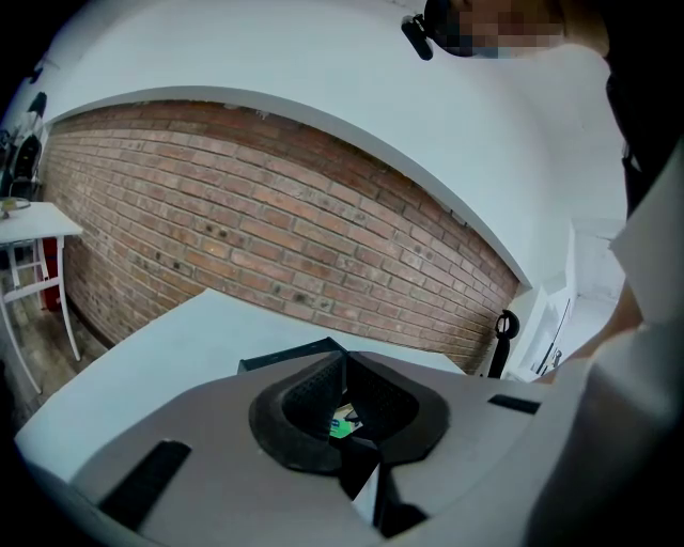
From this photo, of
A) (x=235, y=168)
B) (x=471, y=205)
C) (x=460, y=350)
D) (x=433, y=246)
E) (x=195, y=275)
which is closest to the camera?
(x=235, y=168)

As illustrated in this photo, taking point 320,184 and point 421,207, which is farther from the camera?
point 421,207

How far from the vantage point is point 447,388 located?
55 mm

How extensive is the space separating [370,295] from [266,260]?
1.339ft

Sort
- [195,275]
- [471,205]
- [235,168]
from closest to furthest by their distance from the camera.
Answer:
[235,168] < [195,275] < [471,205]

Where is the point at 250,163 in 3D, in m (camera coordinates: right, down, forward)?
(-0.315, -0.371, 0.443)

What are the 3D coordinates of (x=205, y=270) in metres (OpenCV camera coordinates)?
(-0.491, -0.007, 0.474)

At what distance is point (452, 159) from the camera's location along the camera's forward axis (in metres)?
0.45

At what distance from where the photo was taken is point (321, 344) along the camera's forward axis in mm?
382

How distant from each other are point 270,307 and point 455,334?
3.249 feet

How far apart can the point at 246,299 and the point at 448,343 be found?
1.05 m

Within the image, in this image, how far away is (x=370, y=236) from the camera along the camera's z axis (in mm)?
584

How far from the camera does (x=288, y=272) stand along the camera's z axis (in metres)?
0.55

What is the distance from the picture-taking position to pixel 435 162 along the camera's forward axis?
43.7 cm

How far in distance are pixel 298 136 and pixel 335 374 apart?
67.0 cm

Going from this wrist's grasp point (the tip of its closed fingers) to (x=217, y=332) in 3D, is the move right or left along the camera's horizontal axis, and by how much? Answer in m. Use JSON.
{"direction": "left", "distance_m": 0.326}

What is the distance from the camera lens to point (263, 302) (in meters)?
0.54

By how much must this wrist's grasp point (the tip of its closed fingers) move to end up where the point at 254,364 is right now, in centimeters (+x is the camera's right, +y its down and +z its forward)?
(-15.7, 10.2, 12.1)

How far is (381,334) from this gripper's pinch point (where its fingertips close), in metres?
0.63

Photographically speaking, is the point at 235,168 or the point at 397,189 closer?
the point at 235,168

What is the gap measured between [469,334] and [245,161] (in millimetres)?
1446

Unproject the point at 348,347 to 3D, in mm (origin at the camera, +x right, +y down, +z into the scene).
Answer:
(20, 270, 548)

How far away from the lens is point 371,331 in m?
0.66

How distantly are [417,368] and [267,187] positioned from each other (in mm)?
599

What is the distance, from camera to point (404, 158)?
0.43 meters

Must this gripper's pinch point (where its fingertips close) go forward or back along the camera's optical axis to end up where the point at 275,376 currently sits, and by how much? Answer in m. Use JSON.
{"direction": "back", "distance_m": 0.040}

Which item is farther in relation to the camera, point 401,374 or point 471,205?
point 471,205
